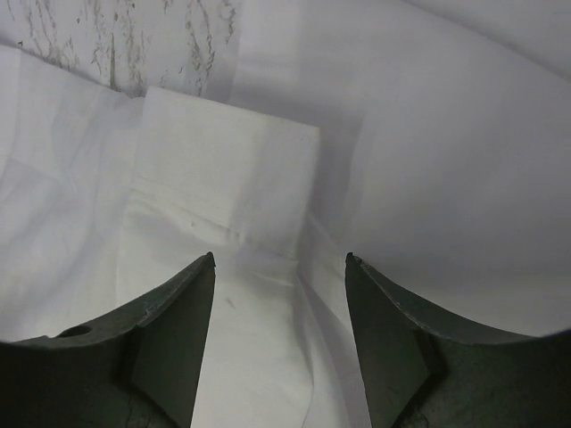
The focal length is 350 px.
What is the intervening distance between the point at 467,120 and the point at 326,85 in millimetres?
62

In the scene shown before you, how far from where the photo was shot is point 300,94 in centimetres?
16.6

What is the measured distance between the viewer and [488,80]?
130mm

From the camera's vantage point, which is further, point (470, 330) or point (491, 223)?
point (491, 223)

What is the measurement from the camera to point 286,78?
16.7cm

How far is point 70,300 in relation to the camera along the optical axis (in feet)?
1.023

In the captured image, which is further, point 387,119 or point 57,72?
point 57,72

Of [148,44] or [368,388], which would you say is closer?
[368,388]

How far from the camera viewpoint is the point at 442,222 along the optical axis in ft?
0.491

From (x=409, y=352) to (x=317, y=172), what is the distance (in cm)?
10.9

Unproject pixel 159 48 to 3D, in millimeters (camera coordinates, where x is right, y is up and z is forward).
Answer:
(-72, 96, 199)

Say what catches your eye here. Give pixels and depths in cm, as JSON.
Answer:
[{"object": "folded white cuff", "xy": [223, 169], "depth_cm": 16.5}]

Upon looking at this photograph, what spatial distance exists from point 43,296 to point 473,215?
0.374m

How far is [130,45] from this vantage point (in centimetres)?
20.8

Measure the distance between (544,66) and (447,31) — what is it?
0.118ft

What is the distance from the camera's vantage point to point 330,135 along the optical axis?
0.537ft

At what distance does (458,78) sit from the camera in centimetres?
13.5

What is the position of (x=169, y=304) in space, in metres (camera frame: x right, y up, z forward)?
(-0.030, -0.024, 0.092)
